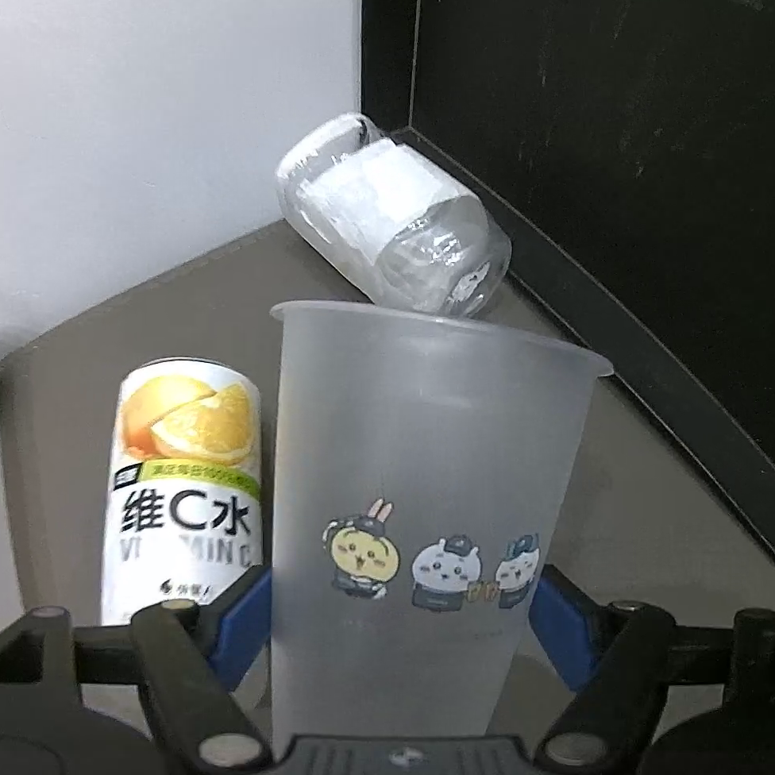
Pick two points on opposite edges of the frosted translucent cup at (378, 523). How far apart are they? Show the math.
Actual size ~ 6.0 cm
Edges: (272, 523), (556, 525)
Apparent size = sqrt((556 - 272)**2 + (525 - 523)**2) = 284 px
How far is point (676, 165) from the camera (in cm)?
20.2
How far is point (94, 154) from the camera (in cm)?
24.8
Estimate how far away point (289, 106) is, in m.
0.28
